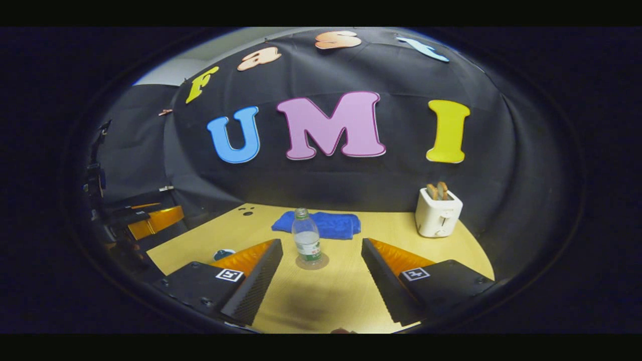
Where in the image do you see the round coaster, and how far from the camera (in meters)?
(312, 264), 0.397 meters

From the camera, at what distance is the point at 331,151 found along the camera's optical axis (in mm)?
585

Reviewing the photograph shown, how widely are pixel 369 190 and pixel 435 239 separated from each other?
347mm

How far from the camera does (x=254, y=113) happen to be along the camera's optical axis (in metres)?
0.566

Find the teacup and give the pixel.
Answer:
(223, 254)

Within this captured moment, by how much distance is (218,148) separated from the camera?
68.4cm

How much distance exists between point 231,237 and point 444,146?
93.9 cm

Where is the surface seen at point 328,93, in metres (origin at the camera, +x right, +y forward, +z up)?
(0.024, 0.479, 0.367)

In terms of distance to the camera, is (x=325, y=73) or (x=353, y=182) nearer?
(x=325, y=73)

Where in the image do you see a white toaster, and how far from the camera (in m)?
(438,213), 0.389 m

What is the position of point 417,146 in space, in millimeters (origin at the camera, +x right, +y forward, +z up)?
(346, 490, 156)

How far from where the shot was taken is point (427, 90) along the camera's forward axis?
375 mm

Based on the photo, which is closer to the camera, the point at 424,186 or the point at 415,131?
the point at 415,131

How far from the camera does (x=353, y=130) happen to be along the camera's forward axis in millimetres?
527

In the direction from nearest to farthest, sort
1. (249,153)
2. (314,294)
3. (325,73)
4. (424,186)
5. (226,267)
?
(226,267) → (314,294) → (325,73) → (424,186) → (249,153)

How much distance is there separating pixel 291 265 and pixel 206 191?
2.621 ft

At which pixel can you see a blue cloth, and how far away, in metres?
[321,224], 0.618 metres

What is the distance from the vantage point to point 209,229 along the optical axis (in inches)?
24.39

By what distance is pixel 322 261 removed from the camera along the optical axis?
0.425 metres

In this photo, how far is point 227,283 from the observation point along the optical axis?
0.059 m

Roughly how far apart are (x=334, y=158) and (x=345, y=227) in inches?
11.80

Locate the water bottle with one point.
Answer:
(307, 241)
